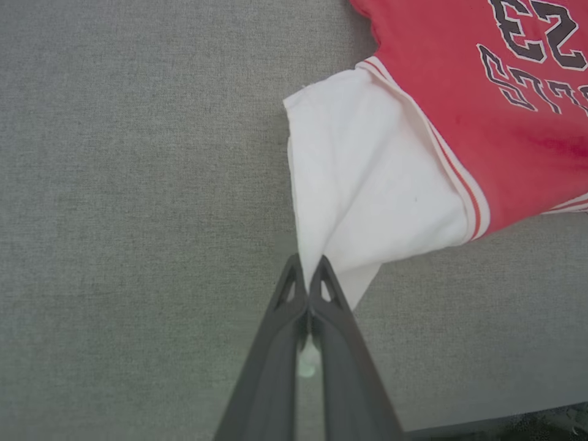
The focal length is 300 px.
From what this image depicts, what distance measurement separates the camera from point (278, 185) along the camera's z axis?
7.36 inches

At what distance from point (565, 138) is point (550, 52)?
0.327ft

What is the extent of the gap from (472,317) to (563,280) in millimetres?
72

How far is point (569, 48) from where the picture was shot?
0.754ft

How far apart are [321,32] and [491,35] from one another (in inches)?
5.45

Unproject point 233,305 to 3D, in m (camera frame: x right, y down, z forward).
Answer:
(-0.034, 0.048, 0.175)

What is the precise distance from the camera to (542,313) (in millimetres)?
186

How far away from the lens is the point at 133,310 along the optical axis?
17.2cm

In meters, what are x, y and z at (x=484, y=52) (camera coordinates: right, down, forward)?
(0.146, -0.129, 0.215)

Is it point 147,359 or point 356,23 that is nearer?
point 147,359

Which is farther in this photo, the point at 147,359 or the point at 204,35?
the point at 204,35

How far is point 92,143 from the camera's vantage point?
186 mm

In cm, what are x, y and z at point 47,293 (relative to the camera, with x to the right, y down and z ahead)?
(-13.6, 4.0, 17.1)

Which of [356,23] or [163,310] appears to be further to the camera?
[356,23]

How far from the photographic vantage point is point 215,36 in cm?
20.9

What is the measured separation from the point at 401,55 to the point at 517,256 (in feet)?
0.510

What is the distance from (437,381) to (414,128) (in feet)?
0.504

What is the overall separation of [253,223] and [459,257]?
13.0cm

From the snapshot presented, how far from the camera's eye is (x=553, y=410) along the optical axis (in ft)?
0.617

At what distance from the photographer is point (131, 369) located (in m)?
0.169

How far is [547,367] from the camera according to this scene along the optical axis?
18.8cm
